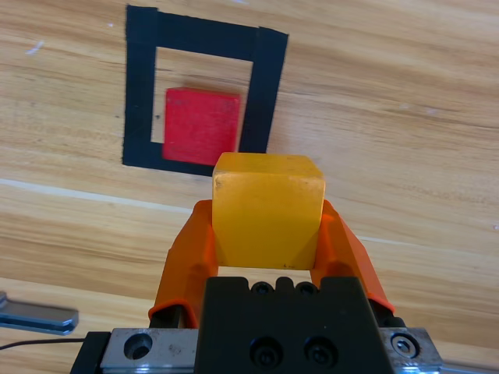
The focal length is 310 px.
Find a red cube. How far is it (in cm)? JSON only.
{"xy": [201, 118], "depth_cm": 18.6}
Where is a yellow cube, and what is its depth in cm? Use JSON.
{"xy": [267, 195], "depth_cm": 11.8}
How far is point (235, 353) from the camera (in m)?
0.064
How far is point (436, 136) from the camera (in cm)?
21.2
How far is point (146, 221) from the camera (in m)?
0.238
